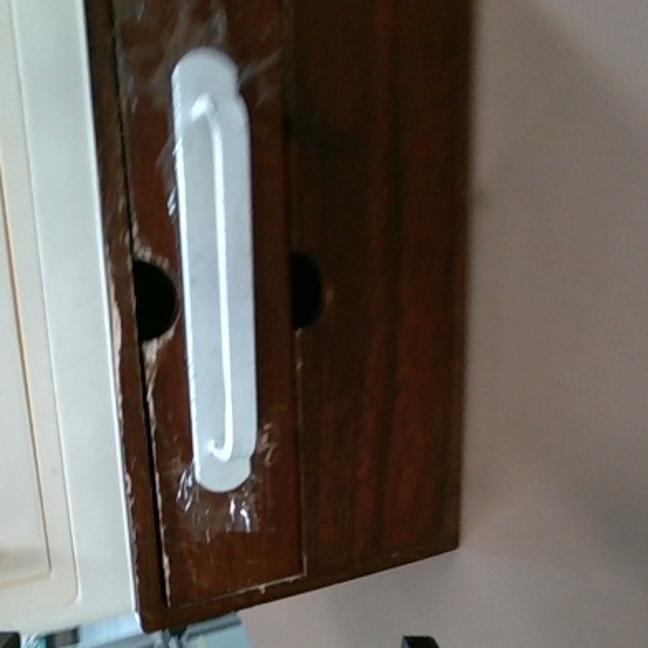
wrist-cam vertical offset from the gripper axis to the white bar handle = 86mm up
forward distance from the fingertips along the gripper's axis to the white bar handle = 156mm
